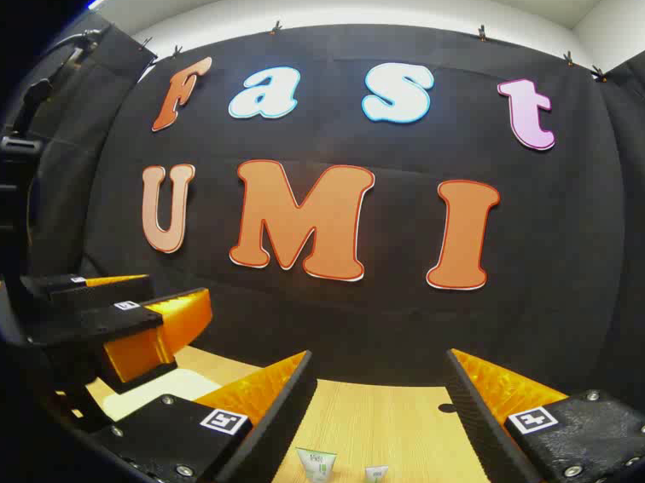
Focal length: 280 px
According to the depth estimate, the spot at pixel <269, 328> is seventy centimetres from the camera.
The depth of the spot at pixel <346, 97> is sixty-four centimetres.
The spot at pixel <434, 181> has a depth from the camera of sixty centimetres.
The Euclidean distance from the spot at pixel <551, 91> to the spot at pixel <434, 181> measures fifty-five centimetres.
